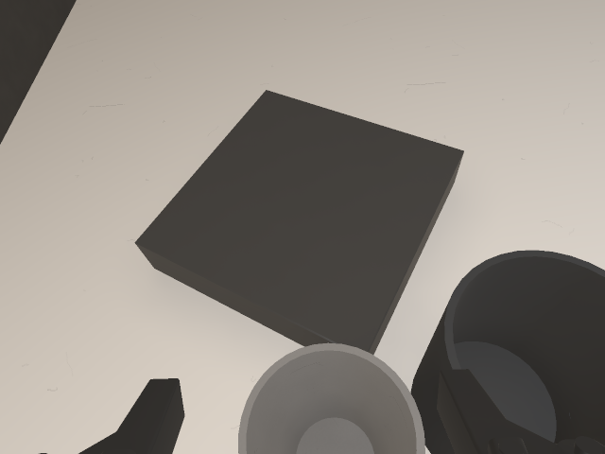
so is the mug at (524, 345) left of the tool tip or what no
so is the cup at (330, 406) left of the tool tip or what no
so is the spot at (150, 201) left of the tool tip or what yes
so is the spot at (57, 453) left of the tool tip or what yes
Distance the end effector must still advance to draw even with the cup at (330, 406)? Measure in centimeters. 9 cm
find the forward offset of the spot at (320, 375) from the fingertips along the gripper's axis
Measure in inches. 3 in
